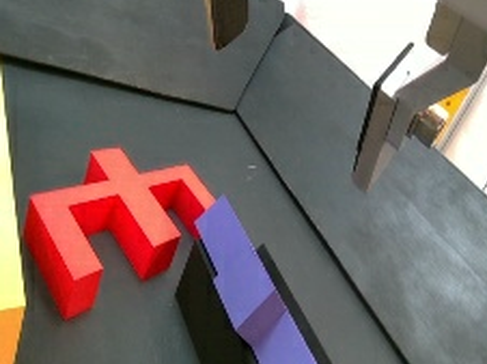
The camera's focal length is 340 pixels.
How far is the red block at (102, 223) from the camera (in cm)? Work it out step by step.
Actual size: about 15.3 cm
Edge pixels: (35, 258), (194, 177)
Size in the image = sqrt((194 - 35)^2 + (258 - 177)^2) = 178 px
Depth = focal length * actual size / size in the image = 340 * 15.3 / 178 = 29.2 cm
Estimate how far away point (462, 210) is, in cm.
43.9
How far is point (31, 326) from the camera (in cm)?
21.6
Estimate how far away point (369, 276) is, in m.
0.427
